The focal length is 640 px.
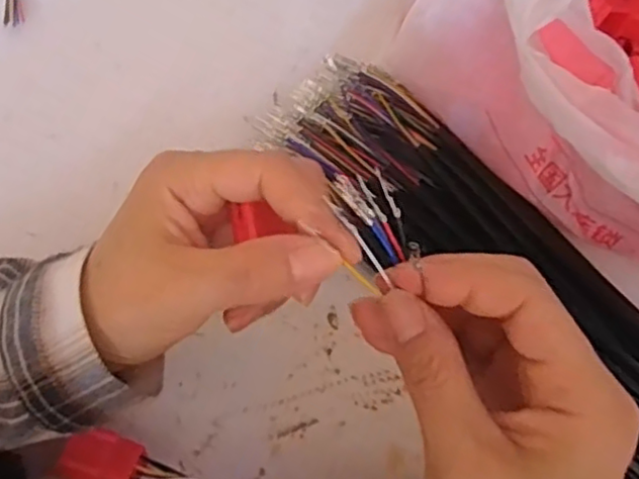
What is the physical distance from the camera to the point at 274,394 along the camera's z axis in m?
0.31

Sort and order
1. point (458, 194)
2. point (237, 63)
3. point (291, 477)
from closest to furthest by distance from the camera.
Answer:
1. point (291, 477)
2. point (458, 194)
3. point (237, 63)

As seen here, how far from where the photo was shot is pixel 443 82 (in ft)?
1.06

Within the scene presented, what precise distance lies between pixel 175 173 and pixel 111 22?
188 mm

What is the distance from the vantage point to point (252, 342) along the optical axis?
1.030 ft

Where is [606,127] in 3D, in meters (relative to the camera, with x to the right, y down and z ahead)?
(0.111, -0.044, 0.255)

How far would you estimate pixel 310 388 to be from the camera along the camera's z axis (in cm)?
31.1

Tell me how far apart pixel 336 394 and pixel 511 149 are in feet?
0.47

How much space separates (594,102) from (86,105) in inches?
9.91

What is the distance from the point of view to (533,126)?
310 mm

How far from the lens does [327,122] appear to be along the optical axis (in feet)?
1.09

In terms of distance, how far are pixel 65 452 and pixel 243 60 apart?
0.22 metres

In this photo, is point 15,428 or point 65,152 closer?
point 15,428

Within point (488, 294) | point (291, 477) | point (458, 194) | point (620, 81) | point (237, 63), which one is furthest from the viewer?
point (237, 63)

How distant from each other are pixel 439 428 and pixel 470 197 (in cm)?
14.7

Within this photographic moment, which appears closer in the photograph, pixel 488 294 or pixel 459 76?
pixel 488 294

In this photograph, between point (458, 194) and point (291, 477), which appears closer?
point (291, 477)

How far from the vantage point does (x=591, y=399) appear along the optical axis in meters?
0.20

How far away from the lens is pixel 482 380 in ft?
0.82

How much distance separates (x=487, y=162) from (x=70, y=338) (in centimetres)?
21.1

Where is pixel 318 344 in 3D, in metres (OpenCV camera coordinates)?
(-0.001, 0.048, 0.317)

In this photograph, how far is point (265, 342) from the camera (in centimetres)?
31.5

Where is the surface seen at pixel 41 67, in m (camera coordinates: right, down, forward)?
(-0.158, -0.098, 0.346)
